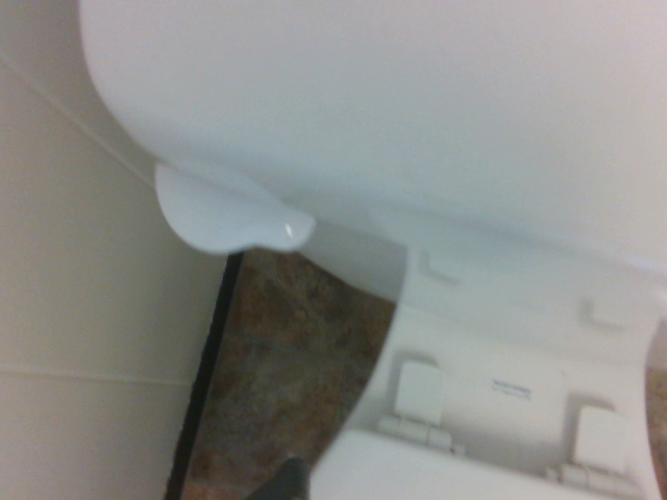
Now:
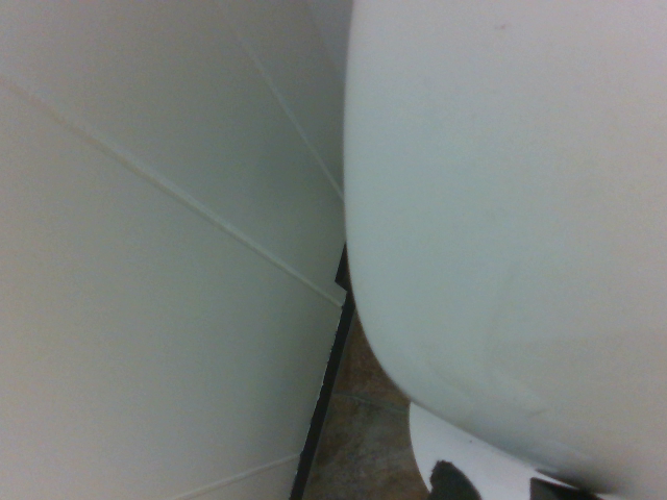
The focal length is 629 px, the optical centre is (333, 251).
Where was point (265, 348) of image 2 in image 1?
[146, 271]
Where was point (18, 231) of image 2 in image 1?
out of view
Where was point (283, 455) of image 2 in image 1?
[173, 379]
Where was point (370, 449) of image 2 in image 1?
[261, 385]
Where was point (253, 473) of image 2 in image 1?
[140, 385]
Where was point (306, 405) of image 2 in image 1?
[196, 338]
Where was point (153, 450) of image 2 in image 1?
[33, 331]
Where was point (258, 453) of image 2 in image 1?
[145, 368]
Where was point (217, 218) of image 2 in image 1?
[86, 140]
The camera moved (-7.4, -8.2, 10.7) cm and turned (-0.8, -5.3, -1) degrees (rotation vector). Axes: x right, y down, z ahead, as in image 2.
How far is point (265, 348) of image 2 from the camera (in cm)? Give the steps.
Same point in image 1: (146, 271)
Lens distortion: small
Without the rotation = (146, 271) rotated by (0.8, 5.3, 1) degrees = (208, 259)
Disparity in y = 259 - 348 = -89 px
Pixels from centre = 259 - 251 = 8 px
Depth = (focal length * move down - pixels from centre * move ahead) / disparity = (629 * (-8.2) - 8 * 10.7) / (-89) = (-5157.8 - 85.6) / (-89) = -5243.4 / (-89) = 58.9 cm
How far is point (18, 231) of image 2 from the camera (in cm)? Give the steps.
Same point in image 1: out of view, so can't triangulate
Depth by eye ~ 28.5 cm
